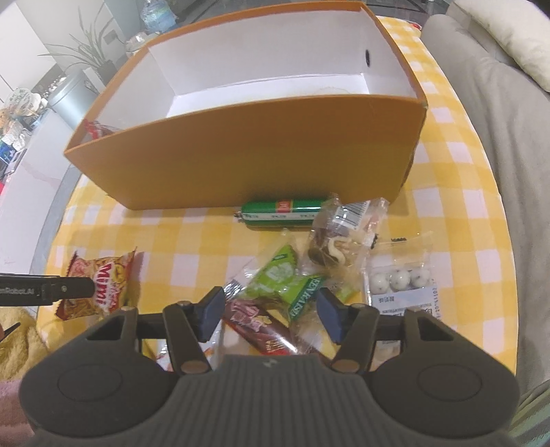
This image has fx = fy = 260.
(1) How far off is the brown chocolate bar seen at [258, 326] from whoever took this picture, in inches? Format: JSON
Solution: {"value_in": 7.1}
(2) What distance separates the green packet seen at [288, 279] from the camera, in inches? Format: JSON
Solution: {"value_in": 6.4}
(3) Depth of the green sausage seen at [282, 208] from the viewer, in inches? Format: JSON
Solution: {"value_in": 8.2}
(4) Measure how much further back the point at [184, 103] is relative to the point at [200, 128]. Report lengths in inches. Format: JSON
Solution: {"value_in": 7.5}
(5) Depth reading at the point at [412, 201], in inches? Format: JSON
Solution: {"value_in": 8.2}
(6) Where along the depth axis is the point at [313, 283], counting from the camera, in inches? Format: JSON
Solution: {"value_in": 6.5}
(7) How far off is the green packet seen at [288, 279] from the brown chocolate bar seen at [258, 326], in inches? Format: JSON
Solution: {"value_in": 1.9}
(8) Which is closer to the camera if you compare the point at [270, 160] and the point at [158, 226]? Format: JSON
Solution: {"value": "point at [270, 160]"}
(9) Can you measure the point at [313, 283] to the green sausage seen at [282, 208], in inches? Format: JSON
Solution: {"value_in": 2.8}
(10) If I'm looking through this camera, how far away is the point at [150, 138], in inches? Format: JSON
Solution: {"value_in": 6.2}
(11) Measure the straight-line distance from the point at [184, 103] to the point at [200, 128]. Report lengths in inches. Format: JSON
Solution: {"value_in": 9.7}
